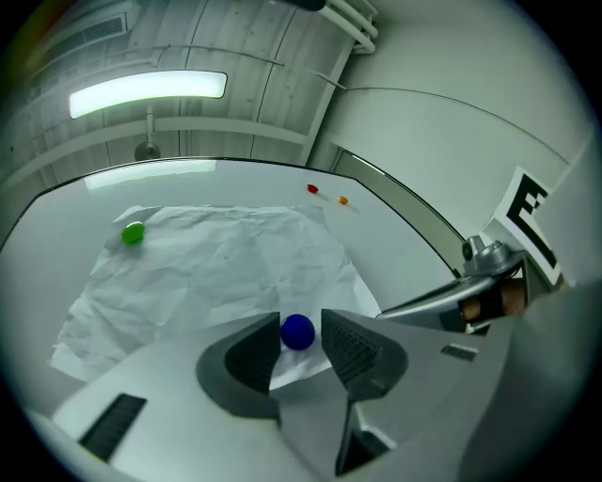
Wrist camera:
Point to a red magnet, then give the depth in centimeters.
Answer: (x=311, y=189), 32.4 centimetres
